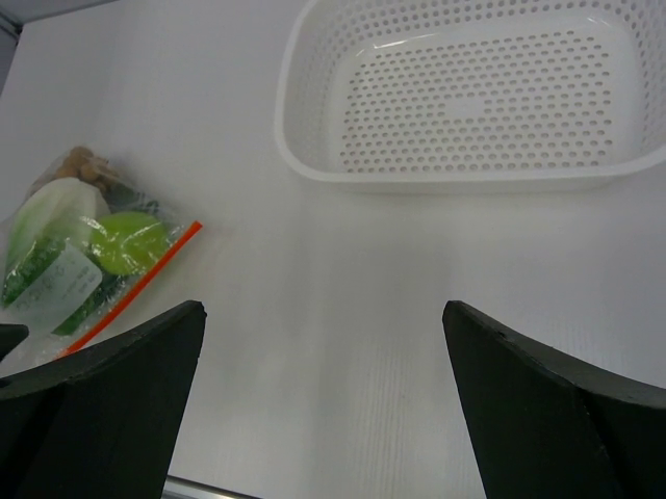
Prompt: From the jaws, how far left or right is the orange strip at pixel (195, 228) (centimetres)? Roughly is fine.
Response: Just about 15 cm to the left.

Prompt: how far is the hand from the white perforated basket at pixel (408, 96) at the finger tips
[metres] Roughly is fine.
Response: About 0.37 m from the white perforated basket at pixel (408, 96).

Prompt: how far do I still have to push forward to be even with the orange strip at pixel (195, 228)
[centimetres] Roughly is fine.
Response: The orange strip at pixel (195, 228): 24 cm.

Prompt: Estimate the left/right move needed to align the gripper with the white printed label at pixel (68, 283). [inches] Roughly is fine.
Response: From here, 11 in to the left.

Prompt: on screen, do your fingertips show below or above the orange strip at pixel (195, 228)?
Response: In the picture, the fingertips are below the orange strip at pixel (195, 228).

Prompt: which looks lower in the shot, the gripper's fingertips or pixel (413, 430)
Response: In the shot, pixel (413, 430) appears lower than the gripper's fingertips.

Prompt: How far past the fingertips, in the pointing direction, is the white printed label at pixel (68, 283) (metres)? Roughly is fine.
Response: That'd be 0.18 m.

